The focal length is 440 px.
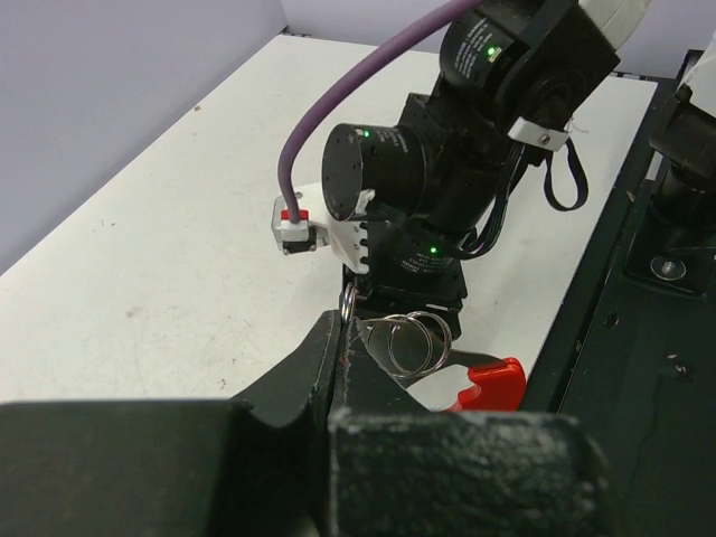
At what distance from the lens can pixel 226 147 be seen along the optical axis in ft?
2.314

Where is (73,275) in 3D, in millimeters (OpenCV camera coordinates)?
(-391, 3, 603)

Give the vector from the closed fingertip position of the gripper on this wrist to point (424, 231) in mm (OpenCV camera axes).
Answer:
(50, -45, 138)

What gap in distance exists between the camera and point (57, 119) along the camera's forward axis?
63.3 centimetres

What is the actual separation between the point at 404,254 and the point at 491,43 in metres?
0.143

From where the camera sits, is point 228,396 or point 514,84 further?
point 228,396

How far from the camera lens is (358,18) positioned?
835 millimetres

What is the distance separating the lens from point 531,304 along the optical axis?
0.442 meters

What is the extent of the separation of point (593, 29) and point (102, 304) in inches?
22.98

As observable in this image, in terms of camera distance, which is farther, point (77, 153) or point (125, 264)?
point (77, 153)

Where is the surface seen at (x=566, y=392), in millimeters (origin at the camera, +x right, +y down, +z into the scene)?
(187, 105, 386)

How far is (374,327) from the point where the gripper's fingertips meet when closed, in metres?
0.172

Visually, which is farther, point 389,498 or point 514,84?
point 514,84

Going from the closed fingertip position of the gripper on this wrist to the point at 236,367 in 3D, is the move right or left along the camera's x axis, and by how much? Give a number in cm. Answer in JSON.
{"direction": "left", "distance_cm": 12.2}

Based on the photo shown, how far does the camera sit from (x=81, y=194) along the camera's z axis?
698 millimetres

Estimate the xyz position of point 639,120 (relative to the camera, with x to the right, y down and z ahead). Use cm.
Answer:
(36.6, -19.8, 56.2)

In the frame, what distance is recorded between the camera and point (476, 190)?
26.6cm

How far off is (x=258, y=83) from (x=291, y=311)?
50.6 cm

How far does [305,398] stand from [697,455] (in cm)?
39.7

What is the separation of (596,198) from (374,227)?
0.323 metres

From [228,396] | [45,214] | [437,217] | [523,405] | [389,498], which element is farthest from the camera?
[45,214]

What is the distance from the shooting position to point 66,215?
2.267 feet

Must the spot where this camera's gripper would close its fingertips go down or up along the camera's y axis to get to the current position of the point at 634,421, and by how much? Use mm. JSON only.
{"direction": "down", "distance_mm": 105}

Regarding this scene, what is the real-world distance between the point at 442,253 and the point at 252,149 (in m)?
0.480

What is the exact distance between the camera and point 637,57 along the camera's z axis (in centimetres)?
63.9

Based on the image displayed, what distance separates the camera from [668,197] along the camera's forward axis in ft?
1.434

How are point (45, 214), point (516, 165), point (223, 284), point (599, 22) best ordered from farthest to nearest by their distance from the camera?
point (45, 214) > point (223, 284) > point (516, 165) > point (599, 22)
